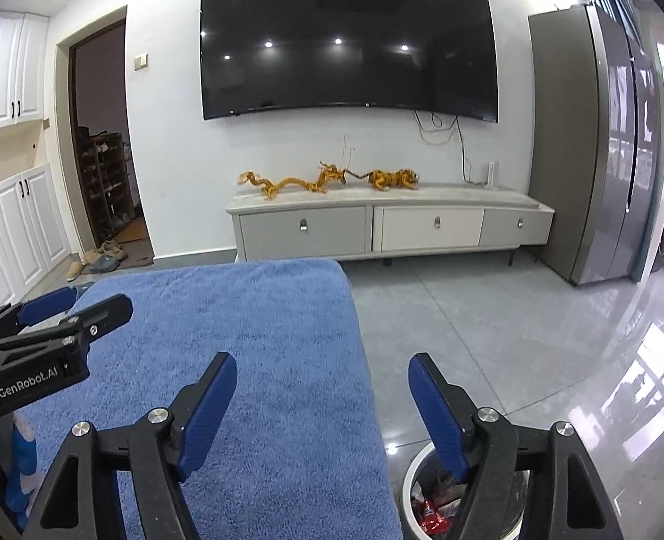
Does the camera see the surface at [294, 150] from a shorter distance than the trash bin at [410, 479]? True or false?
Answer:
False
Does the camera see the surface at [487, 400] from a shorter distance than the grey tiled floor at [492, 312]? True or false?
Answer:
True
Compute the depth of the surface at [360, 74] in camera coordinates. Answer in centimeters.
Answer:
115.3
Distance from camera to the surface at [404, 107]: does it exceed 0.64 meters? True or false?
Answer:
True
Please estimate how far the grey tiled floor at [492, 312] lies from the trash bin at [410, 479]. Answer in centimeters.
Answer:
100.2
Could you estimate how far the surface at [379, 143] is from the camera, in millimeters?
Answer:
1393
